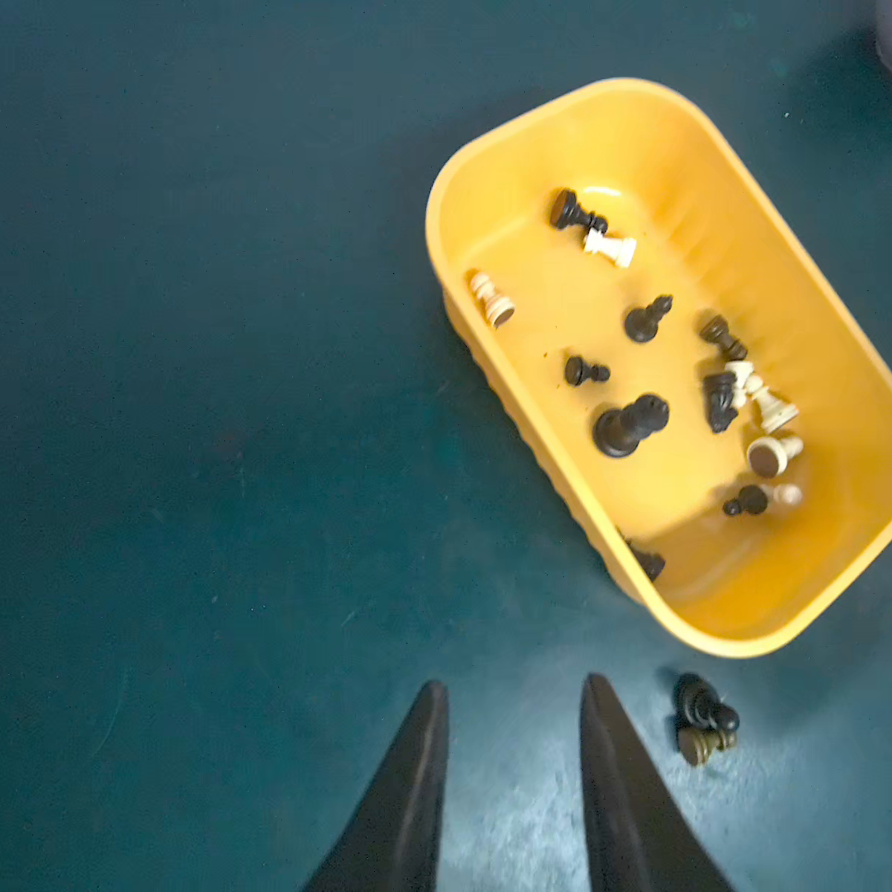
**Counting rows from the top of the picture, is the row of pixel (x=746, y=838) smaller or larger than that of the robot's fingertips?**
Larger

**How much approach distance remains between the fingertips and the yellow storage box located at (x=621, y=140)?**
0.249 metres

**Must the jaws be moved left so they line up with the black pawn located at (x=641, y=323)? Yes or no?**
No

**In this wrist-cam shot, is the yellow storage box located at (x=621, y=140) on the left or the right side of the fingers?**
Right

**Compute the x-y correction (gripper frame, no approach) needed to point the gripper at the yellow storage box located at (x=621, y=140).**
Right 0.059 metres, then up 0.099 metres

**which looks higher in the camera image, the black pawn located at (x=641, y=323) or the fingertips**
The black pawn located at (x=641, y=323)

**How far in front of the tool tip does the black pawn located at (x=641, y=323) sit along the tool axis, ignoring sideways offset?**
0.215 metres

